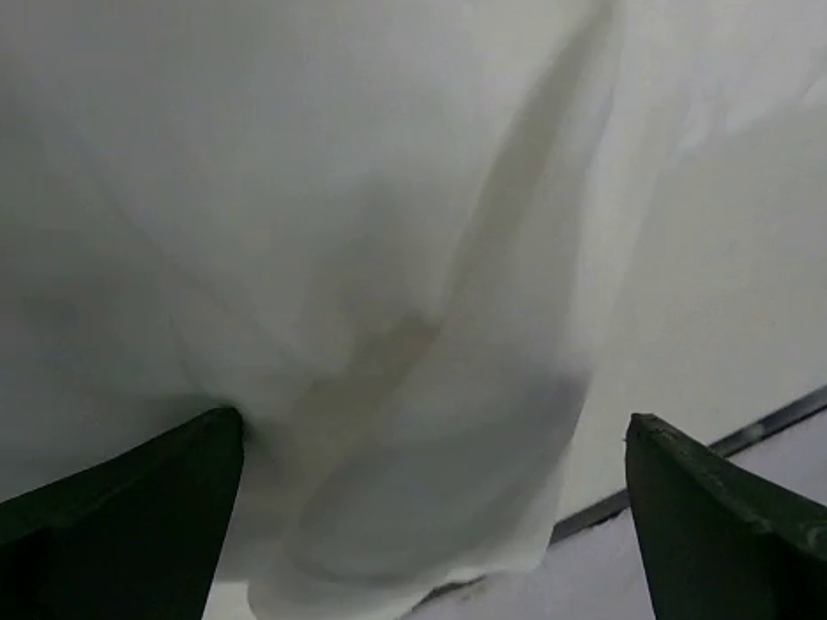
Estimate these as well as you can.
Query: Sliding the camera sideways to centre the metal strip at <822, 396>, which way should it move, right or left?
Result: right
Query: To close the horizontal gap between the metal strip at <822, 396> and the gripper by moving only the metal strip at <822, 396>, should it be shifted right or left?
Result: left
